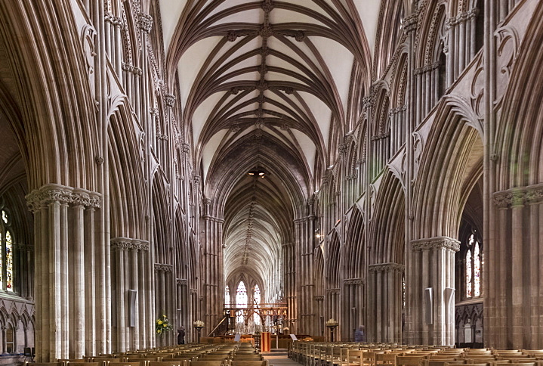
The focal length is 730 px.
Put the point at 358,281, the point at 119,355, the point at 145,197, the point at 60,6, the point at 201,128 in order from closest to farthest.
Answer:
the point at 119,355, the point at 60,6, the point at 145,197, the point at 358,281, the point at 201,128

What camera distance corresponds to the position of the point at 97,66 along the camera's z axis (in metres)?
17.7

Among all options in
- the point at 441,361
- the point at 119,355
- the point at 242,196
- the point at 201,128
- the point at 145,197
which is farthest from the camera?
the point at 242,196

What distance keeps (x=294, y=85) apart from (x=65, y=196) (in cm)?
2857

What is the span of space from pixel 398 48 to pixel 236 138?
27.4 m

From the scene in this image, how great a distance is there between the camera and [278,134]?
53609mm

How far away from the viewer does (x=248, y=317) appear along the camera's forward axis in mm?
58260

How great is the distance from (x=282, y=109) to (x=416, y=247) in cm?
2501

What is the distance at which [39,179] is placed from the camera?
16.3 m

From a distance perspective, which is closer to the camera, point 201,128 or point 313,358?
point 313,358

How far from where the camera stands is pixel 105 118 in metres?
18.3

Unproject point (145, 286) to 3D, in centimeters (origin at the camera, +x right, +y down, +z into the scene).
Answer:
(-427, 351, 2461)

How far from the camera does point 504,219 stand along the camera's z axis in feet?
55.0

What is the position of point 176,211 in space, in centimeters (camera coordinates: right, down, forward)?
(-492, 146, 3758)

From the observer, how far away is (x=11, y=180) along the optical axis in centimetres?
2810

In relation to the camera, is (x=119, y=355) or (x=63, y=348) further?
(x=63, y=348)

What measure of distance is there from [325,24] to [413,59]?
30.3 ft

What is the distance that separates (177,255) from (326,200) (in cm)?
1317

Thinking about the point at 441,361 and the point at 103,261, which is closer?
the point at 441,361

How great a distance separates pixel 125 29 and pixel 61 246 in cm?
867

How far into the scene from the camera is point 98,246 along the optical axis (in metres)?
17.6

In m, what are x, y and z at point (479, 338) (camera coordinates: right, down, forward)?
(9.51, 7.09, 33.83)

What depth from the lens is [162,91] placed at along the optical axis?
3192cm
